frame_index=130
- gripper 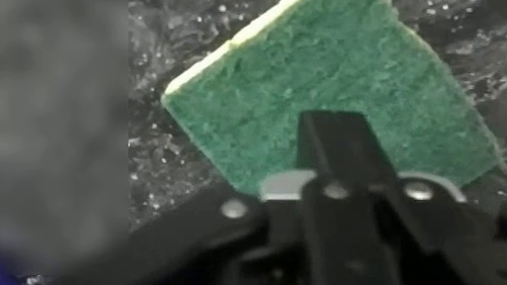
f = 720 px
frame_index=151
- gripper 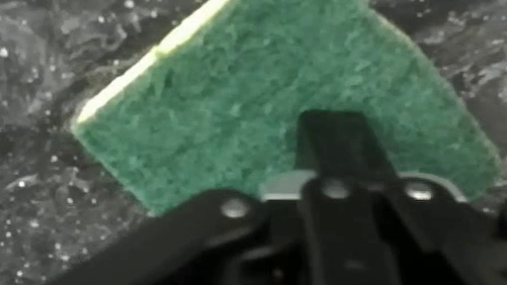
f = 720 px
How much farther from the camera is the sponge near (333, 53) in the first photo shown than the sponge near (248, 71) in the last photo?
1.8 inches

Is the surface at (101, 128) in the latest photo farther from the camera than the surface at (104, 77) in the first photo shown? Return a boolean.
False

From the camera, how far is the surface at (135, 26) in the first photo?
About 8.9 inches

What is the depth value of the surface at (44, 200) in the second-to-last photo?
About 9.7 inches

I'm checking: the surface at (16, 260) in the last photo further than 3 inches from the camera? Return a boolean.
True

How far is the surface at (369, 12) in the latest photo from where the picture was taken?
About 6.6 inches

